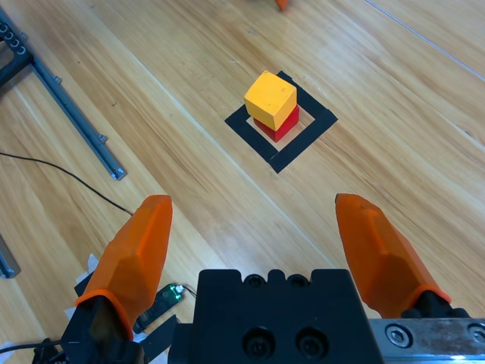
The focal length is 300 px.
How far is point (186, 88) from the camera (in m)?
0.41
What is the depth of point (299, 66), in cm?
39.5
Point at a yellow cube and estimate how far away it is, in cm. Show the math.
Location: (270, 100)
Opposite edges: (256, 119), (284, 81)
Apparent span = √((284 - 256)² + (119 - 81)²) = 47 px
Physical span ≈ 5.2 cm
Distance = focal length × physical span / apparent span = 300 × 5.2 / 47 = 33.2 cm
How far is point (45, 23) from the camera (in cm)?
48.4
